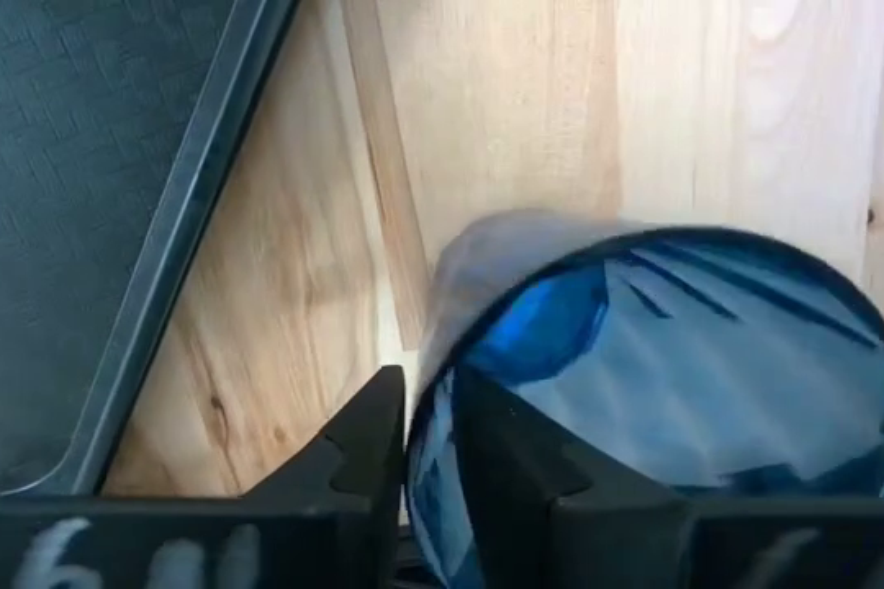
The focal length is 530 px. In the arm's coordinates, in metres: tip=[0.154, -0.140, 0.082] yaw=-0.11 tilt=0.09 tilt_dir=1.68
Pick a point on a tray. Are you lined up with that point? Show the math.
Tray: at (51, 133)
Going straight down, the gripper lands at: (417, 282)
Gap right in the picture ≈ -0.128 m
Gap up in the picture ≈ 0.056 m
Picture right, in the arm's axes = (cos(yaw), sin(yaw)) = (cos(-0.11), sin(-0.11)) = (0.994, -0.110)
Picture up, in the arm's axes = (-sin(yaw), cos(yaw)) = (0.110, 0.994)
Move = gap right × picture right + gap up × picture up = -0.128 × (0.994, -0.110) + 0.056 × (0.110, 0.994) = (-0.121, 0.070) m
New position = tip + move = (0.154, -0.140) + (-0.121, 0.070) = (0.033, -0.070) m
Distance to move = √((-0.121)² + 0.070²) = 0.140 m
Lined up (within 0.02 m)? 0.140 ≥ 0.02, so no
